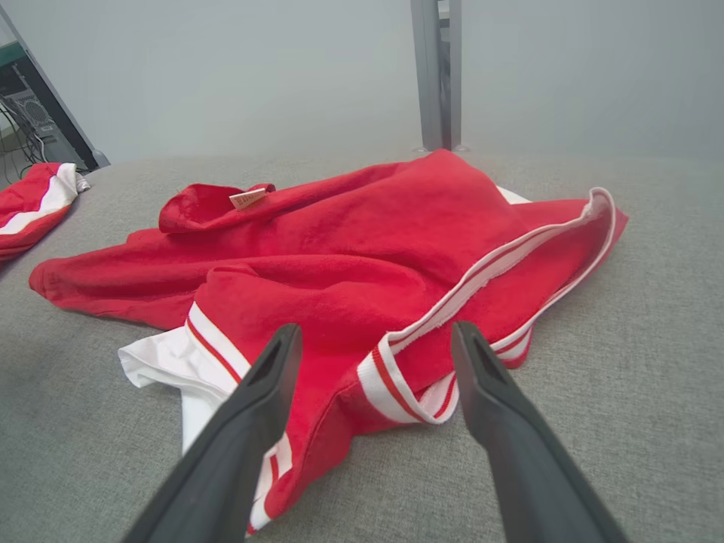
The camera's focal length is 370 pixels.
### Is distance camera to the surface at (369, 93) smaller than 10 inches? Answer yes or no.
No

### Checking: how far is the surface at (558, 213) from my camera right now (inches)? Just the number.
8.7

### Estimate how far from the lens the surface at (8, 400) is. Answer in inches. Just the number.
9.9

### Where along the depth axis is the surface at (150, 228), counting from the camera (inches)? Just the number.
14.6

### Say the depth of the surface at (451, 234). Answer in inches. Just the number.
8.6

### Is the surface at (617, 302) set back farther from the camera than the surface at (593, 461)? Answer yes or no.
Yes

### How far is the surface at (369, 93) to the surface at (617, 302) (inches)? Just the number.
22.9

